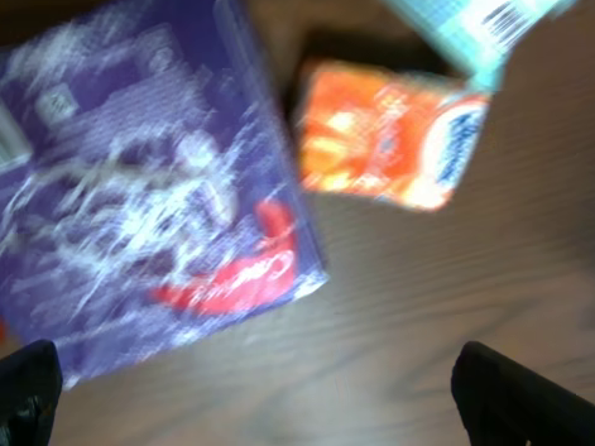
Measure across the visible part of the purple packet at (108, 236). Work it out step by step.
Actual size ≈ 11.8 cm
Edge pixels: (31, 42), (154, 352)
Size in pixels = √((154 − 31)² + (352 − 42)²) = 334 px
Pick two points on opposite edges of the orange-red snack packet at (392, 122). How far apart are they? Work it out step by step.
Actual size ≈ 5.0 cm
Edge pixels: (378, 197), (401, 75)
Size in pixels = √((401 − 378)² + (197 − 75)²) = 124 px
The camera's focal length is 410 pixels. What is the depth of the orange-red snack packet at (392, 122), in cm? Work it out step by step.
Depth = focal length × actual size ÷ size in pixels = 410 × 5.0 ÷ 124 = 16.5 cm
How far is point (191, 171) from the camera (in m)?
0.134
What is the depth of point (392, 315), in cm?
24.7
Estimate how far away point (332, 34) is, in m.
0.179
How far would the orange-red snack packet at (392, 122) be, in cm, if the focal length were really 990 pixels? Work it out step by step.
Depth = focal length × actual size ÷ size in pixels = 990 × 5.0 ÷ 124 = 39.9 cm
